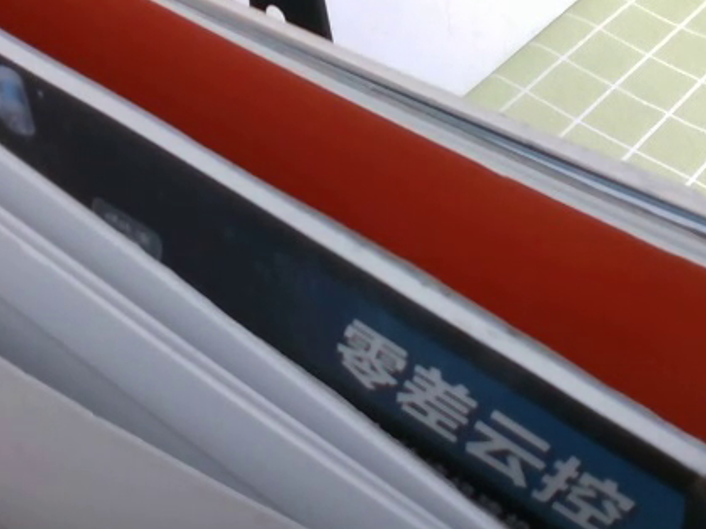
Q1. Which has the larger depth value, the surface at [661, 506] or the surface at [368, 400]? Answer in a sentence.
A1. Comparing the surface at [368, 400] and the surface at [661, 506], the more distant object is the surface at [368, 400].

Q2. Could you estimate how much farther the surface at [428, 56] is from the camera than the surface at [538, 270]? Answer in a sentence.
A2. Behind the surface at [538, 270], at a greater camera distance, sits the surface at [428, 56], by 462 mm.

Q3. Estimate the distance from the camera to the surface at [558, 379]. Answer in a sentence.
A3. From the viewpoint of this photo, the surface at [558, 379] is 131 mm away.

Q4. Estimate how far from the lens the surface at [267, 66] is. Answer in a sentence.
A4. Seen from the camera, the surface at [267, 66] lies at a depth of 157 mm.

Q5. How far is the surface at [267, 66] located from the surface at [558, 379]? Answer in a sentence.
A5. The distance from the surface at [267, 66] to the surface at [558, 379] is 65 mm.

